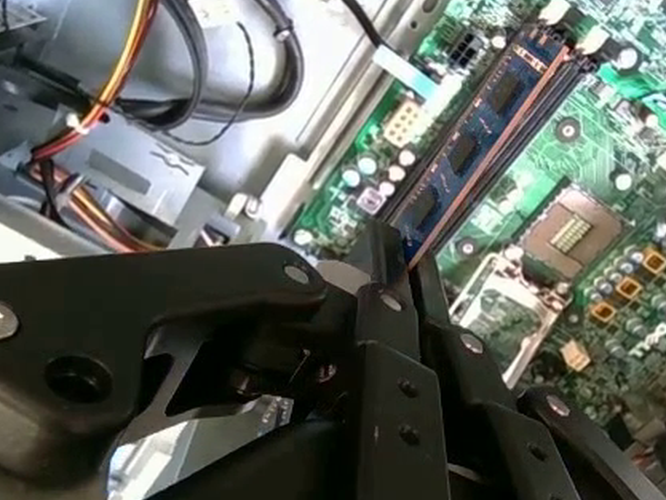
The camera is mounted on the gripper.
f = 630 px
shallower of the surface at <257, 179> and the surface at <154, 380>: surface at <154, 380>
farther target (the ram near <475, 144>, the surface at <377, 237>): ram near <475, 144>
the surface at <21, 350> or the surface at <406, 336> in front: surface at <21, 350>
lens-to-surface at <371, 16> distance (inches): 11.4
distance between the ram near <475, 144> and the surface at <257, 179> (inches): 4.4
